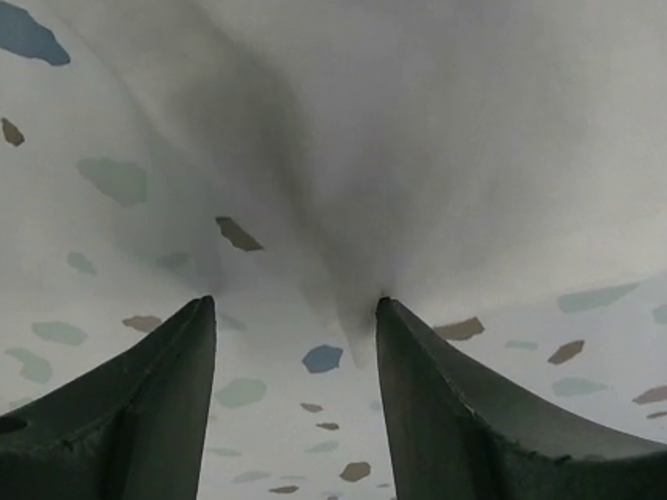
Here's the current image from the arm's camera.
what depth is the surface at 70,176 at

12 centimeters

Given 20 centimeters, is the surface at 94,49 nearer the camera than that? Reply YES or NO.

YES

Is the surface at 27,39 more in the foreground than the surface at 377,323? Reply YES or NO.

YES

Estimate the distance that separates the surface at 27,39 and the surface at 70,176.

3 centimeters

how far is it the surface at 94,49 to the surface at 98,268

6 centimeters

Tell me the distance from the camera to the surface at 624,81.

12 centimeters

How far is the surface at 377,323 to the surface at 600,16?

9 centimeters

